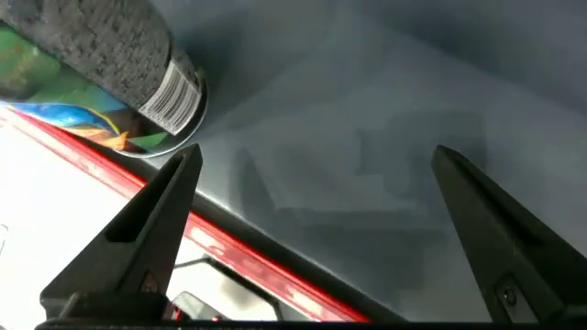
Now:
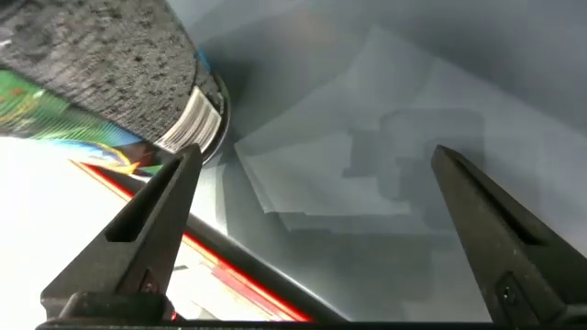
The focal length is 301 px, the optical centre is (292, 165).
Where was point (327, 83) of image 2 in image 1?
[284, 45]
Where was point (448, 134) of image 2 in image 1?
[394, 84]
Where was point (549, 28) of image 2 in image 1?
out of view
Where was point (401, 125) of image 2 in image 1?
[351, 78]
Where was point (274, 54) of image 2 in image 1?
[236, 22]
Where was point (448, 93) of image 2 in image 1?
[394, 49]
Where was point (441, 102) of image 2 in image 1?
[389, 56]
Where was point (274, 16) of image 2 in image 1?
out of view
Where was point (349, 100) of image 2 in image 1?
[305, 59]
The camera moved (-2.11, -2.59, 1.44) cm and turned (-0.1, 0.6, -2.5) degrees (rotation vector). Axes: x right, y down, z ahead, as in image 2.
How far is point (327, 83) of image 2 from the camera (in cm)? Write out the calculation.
Match in image 1: (284, 45)
Lens distortion: small
Corrected for the turn = (284, 45) rotated by (0.1, -0.6, 2.5) degrees = (286, 44)
Disparity in x = 286 − 327 = -41 px
Pixels from centre = 286 − 292 = -6 px
Depth = (focal length × move right − pixels from centre × move ahead) / disparity = (301 × (-2.11) − (-6) × 1.44) / (-41) = (-635.11 − (-8.64)) / (-41) = -626.47 / (-41) = 15.3 cm
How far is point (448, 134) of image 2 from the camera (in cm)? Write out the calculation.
Match in image 1: (394, 84)
Lens distortion: small
Corrected for the turn = (394, 84) rotated by (0.1, -0.6, 2.5) degrees = (394, 88)
Disparity in x = 394 − 448 = -54 px
Pixels from centre = 394 − 292 = 102 px
Depth = (focal length × move right − pixels from centre × move ahead) / disparity = (301 × (-2.11) − 102 × 1.44) / (-54) = (-635.11 − 146.88) / (-54) = -781.99 / (-54) = 14.5 cm
